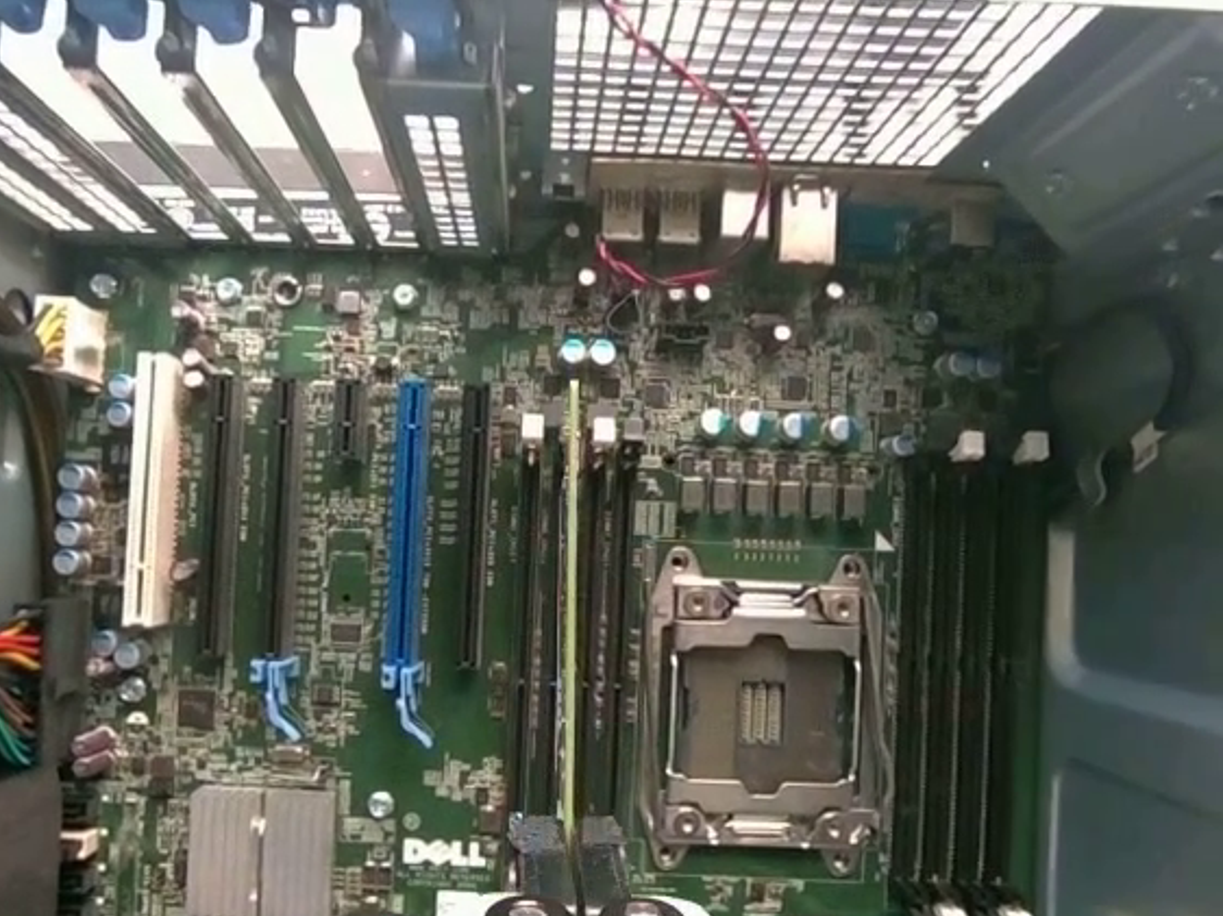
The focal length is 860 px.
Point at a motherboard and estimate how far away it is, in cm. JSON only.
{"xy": [451, 551], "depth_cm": 27.8}
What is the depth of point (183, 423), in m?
0.280
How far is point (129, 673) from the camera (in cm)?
27.8
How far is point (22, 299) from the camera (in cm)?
26.7
